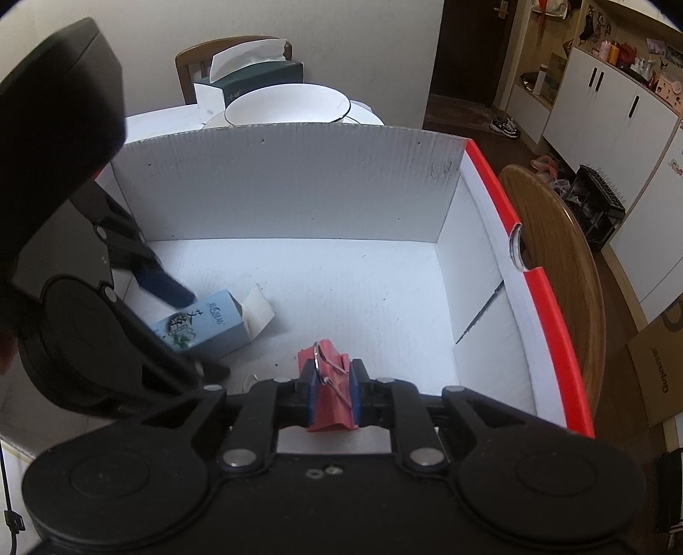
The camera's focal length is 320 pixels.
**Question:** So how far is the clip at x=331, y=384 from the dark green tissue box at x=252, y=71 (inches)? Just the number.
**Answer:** 16.9

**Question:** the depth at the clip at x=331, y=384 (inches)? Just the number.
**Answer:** 5.7

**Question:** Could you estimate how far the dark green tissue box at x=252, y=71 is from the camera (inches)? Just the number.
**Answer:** 14.1

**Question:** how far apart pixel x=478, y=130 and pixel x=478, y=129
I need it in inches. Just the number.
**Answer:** 0.7

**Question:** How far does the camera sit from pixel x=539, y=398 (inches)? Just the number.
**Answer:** 4.3

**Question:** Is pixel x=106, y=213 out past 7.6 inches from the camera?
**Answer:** no

